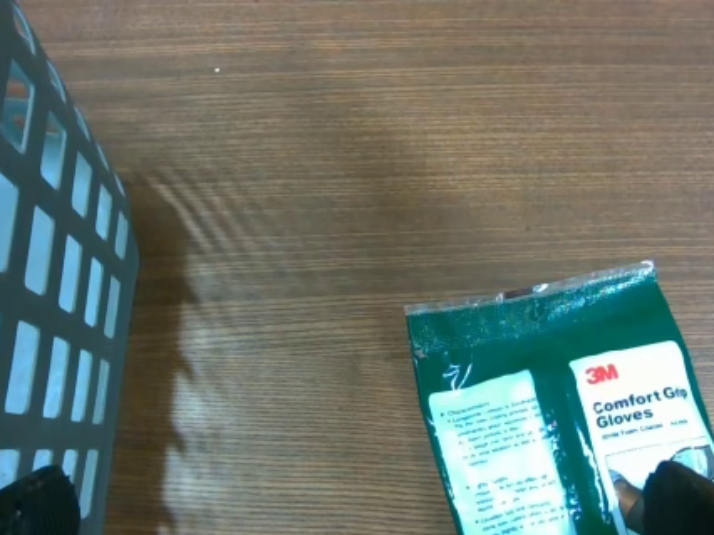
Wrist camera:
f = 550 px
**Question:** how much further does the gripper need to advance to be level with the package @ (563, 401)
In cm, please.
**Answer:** 14 cm

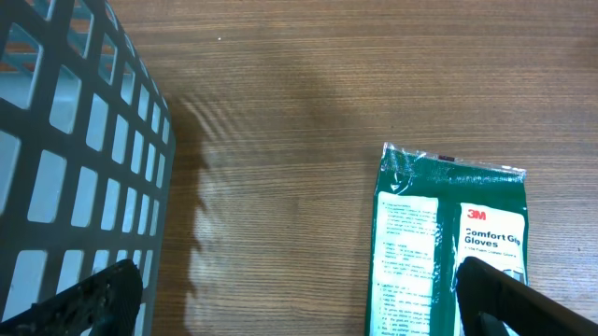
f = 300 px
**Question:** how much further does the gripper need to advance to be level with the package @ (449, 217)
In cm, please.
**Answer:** 14 cm

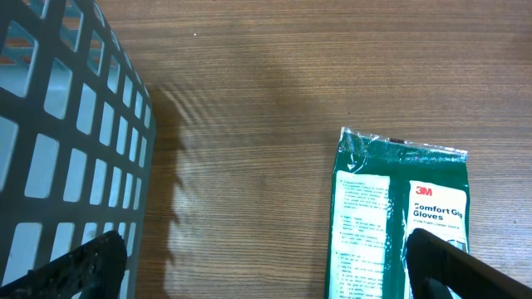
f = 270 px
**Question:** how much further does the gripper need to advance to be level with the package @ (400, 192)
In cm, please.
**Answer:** 15 cm

